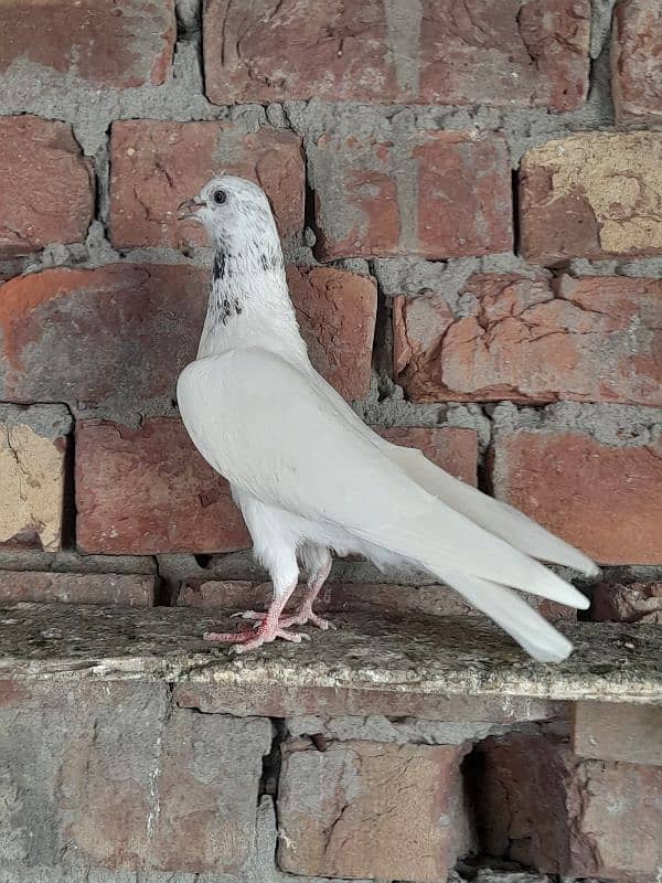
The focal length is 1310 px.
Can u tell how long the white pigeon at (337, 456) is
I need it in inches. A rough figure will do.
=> Around 12 inches long.
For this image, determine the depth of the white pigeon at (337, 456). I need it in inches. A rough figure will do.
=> 27 inches from the camera.
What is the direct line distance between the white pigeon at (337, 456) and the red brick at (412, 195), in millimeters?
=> roughly 218 millimeters
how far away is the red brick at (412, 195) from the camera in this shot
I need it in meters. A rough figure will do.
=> 0.82 meters, roughly.
